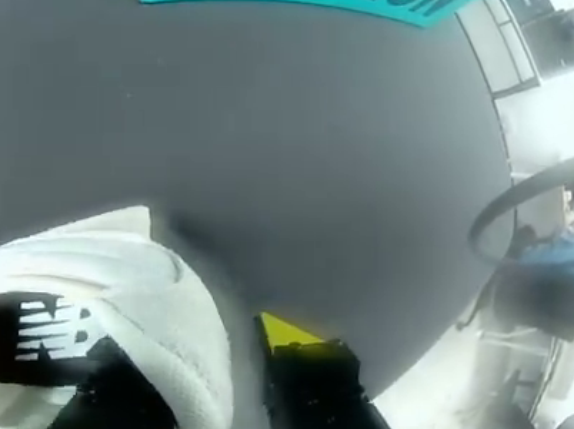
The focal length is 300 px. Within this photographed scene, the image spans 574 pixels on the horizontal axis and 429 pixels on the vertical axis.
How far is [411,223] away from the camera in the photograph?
28.7 centimetres

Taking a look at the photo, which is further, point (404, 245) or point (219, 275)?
point (404, 245)

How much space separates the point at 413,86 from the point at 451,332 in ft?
6.51

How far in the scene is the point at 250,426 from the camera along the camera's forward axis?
194mm

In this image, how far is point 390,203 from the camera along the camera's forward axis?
10.61 inches

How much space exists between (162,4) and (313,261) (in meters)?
0.22

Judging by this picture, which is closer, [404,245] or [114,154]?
[114,154]

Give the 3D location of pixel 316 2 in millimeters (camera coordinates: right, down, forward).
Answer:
(38, -199, 235)

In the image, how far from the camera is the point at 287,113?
0.707ft

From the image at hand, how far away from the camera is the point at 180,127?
0.17 metres

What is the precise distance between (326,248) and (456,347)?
7.201 ft

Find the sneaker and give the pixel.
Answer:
[164, 287]

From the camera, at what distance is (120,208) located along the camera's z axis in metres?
0.15

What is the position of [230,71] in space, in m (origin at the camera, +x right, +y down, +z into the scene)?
(-0.037, -0.101, 0.194)

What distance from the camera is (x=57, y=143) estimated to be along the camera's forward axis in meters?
0.14

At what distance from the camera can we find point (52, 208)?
0.13 m

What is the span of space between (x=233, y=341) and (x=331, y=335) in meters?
0.09

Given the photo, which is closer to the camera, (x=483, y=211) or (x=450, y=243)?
(x=450, y=243)
